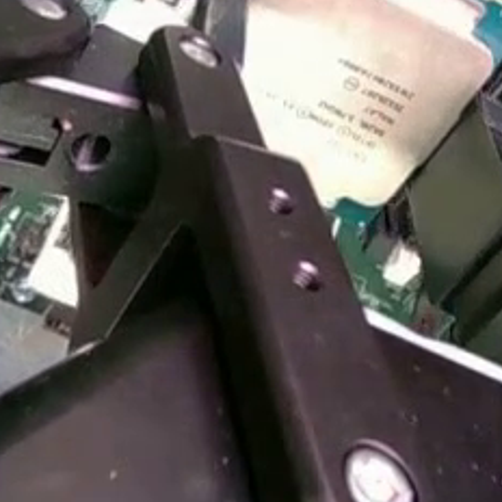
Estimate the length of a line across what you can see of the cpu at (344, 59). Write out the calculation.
Actual span ~ 4.3 cm
Endpoints: (245, 2), (453, 123)
Span in the image = sqrt((453 - 245)**2 + (123 - 2)**2) = 241 px
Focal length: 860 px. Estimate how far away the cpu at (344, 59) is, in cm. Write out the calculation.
Depth = focal length * actual span / span in the image = 860 * 4.3 / 241 = 15.3 cm
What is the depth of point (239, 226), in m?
0.08
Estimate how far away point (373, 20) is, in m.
0.14
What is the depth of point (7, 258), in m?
0.24
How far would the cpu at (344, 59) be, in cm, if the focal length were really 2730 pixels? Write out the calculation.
Depth = focal length * actual span / span in the image = 2730 * 4.3 / 241 = 48.7 cm
